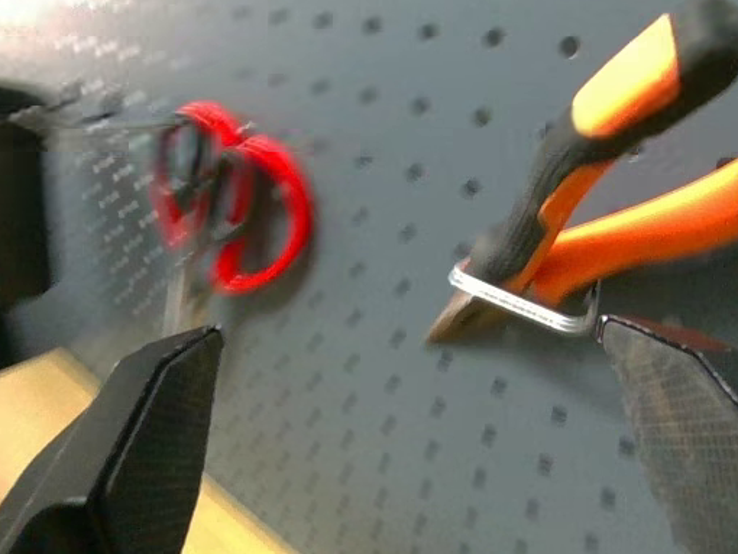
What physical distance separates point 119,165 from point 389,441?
0.772 ft

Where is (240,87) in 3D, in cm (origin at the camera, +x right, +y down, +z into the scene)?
(-5.7, -8.4, 25.2)

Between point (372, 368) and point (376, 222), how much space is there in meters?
0.070

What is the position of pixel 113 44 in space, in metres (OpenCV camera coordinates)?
(-0.139, -0.127, 0.307)

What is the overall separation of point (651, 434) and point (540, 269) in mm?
80

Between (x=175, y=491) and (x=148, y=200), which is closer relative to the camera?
(x=175, y=491)

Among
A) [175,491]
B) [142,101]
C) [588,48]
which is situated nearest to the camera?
[175,491]

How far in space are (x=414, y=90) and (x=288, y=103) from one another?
6.3 centimetres

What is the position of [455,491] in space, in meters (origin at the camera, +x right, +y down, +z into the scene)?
(0.038, 0.095, 0.249)

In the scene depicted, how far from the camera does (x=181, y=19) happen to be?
0.873 ft

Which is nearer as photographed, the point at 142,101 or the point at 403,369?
the point at 403,369

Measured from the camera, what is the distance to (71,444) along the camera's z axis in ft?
0.217

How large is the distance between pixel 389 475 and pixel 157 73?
0.233 meters

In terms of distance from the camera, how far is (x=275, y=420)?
1.060 feet

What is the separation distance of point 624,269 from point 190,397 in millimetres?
131

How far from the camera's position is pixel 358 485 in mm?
291

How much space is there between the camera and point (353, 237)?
0.780 ft

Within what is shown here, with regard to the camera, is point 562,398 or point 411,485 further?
point 411,485

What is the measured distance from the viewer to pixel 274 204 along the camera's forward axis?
0.259 meters

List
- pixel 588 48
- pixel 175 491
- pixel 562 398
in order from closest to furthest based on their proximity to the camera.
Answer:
1. pixel 175 491
2. pixel 588 48
3. pixel 562 398

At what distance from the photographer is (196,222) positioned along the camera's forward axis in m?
0.267

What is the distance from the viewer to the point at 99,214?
387mm

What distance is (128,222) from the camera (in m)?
0.363
